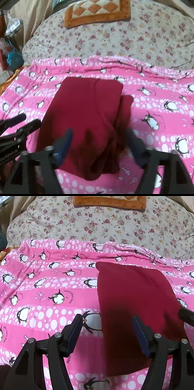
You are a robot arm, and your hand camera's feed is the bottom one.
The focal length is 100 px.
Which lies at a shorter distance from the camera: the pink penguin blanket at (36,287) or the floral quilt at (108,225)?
Going with the pink penguin blanket.

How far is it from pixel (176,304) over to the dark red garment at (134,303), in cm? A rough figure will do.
Close to 10cm.

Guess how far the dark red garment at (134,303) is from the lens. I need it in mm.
I'd estimate 163mm.

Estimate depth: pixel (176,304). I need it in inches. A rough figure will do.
Around 6in.

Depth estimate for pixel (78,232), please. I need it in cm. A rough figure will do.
Close to 43cm.

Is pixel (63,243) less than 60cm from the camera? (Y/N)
Y

